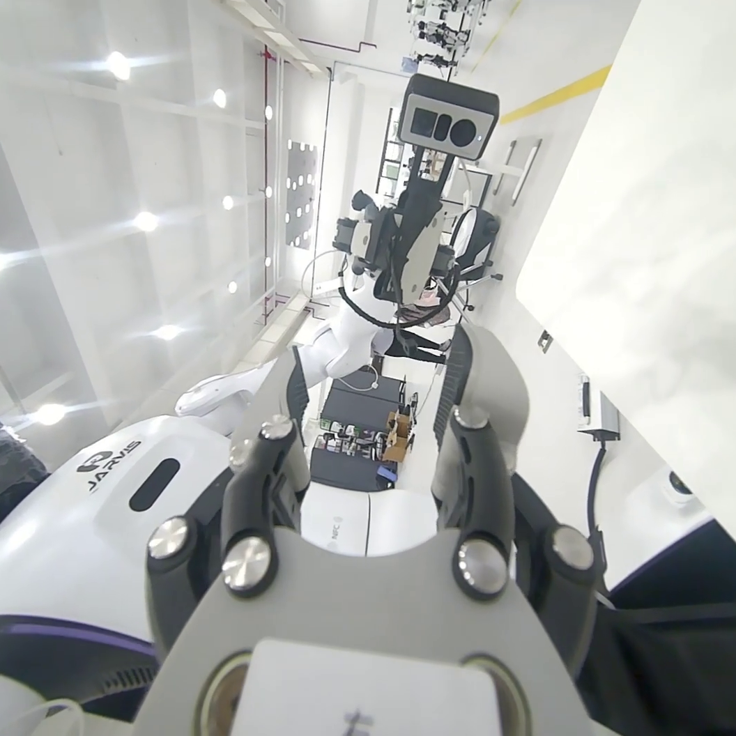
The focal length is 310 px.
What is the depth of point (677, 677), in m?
0.456
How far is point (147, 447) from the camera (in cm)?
39.4
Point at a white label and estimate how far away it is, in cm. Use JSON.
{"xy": [297, 688], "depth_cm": 4.4}
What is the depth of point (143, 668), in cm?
31.6
